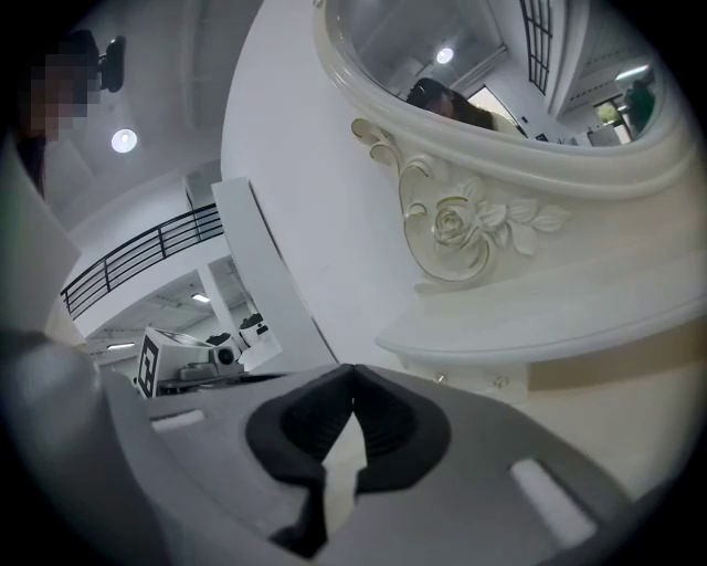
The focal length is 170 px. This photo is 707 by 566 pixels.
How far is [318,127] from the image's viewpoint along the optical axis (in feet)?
1.08

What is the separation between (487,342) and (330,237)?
465 millimetres

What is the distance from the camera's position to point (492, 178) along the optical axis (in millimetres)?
137

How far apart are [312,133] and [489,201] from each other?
1.501ft

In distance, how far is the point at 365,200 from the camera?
1.119 ft

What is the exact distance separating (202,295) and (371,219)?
15.091 feet

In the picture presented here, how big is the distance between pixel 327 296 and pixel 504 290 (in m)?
0.60

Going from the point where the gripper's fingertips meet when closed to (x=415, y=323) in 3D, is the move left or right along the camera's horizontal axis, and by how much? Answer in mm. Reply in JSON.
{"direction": "right", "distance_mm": 93}

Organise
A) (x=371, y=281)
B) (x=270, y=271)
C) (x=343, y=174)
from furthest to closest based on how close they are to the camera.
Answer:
1. (x=270, y=271)
2. (x=371, y=281)
3. (x=343, y=174)

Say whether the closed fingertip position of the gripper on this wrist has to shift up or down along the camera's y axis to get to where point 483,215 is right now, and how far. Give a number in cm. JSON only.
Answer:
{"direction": "up", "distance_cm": 13.3}

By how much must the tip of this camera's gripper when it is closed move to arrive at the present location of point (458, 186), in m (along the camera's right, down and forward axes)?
(0.136, -0.172, 0.064)

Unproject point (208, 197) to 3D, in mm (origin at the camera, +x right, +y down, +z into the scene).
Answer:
(-3451, -1982, 2905)

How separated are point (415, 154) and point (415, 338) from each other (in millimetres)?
239

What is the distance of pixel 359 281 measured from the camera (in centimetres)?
47.4

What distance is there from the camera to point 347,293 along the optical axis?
0.55 meters

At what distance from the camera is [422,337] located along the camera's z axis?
17.5 cm

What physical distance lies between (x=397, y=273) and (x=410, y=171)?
0.21m

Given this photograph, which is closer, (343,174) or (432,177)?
(432,177)

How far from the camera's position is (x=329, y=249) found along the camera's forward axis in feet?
1.73

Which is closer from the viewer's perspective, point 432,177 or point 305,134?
point 432,177

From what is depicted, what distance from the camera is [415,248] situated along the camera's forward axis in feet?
0.83

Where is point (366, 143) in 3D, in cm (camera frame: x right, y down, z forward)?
(2.0, -24.6, 24.5)

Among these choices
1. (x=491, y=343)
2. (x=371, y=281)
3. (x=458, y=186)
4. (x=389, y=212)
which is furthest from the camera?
(x=371, y=281)

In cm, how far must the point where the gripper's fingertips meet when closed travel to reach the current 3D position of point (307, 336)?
92.7

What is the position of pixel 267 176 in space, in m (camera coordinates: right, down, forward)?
(-0.424, -0.512, 0.676)

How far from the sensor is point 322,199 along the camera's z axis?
0.45m

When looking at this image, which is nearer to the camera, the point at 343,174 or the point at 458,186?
the point at 458,186
